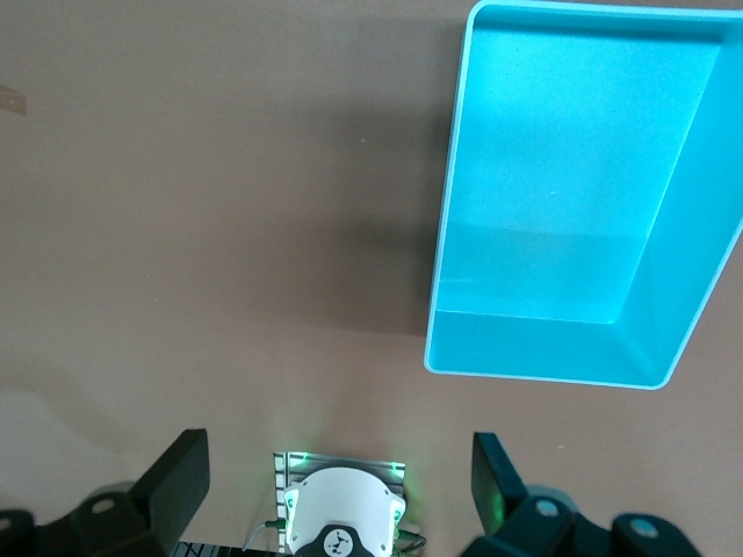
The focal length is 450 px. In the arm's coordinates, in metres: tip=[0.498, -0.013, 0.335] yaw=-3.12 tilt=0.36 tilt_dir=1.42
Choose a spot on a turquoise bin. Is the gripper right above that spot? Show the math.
Turquoise bin: pixel (592, 211)
Going straight down, the gripper lands at: (381, 189)
Offset right in the picture ≈ 0.218 m
Offset up in the picture ≈ -0.022 m
Picture right, in the arm's axes = (cos(yaw), sin(yaw)) = (cos(-3.12), sin(-3.12)) = (-1.000, -0.022)
Picture up, in the arm's axes = (-sin(yaw), cos(yaw)) = (0.022, -1.000)
Move = offset right * picture right + offset up * picture up = 0.218 * (-1.000, -0.022) + (-0.022) * (0.022, -1.000) = (-0.218, 0.017) m
Target = tip + move = (0.498, -0.013) + (-0.218, 0.017) = (0.280, 0.004) m
Distance to move = sqrt((-0.218)^2 + 0.017^2) = 0.219 m
Lined up (within 0.02 m)? 0.219 >= 0.02, so no
